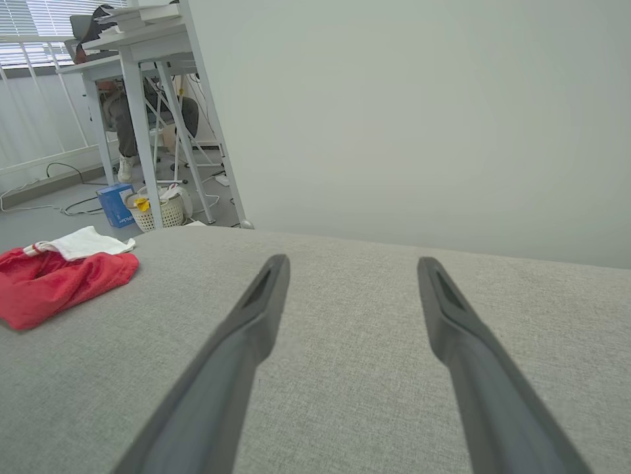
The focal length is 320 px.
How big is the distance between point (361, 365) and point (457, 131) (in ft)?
1.353

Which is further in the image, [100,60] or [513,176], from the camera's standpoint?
[100,60]

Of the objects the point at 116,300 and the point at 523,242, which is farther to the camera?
the point at 523,242

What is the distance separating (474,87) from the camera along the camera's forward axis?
1.499 feet

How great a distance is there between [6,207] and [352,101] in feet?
8.853

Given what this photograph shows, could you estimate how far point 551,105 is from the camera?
416 mm

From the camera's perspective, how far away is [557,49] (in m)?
0.386

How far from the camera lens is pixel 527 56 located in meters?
0.406

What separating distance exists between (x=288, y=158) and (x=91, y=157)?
8.872ft

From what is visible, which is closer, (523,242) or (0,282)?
(0,282)

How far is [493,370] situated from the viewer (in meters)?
0.065

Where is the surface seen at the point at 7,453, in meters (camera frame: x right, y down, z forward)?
(-0.226, 0.159, 0.242)

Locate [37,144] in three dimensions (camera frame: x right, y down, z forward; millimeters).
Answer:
(-2005, -668, 2432)

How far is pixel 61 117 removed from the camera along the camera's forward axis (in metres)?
2.511

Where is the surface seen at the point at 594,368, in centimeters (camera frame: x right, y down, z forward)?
(20.1, 9.5, 21.4)

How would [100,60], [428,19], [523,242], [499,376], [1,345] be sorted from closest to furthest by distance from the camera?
[499,376], [1,345], [428,19], [523,242], [100,60]

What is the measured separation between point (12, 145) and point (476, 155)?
3002mm

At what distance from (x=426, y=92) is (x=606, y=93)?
0.772 feet

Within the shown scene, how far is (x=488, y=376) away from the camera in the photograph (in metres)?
0.065

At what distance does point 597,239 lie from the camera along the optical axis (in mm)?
456

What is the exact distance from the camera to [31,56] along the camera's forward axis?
2.283 m

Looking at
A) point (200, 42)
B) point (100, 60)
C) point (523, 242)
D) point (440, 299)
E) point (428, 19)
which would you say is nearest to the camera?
point (440, 299)

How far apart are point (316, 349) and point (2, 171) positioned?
9.672ft
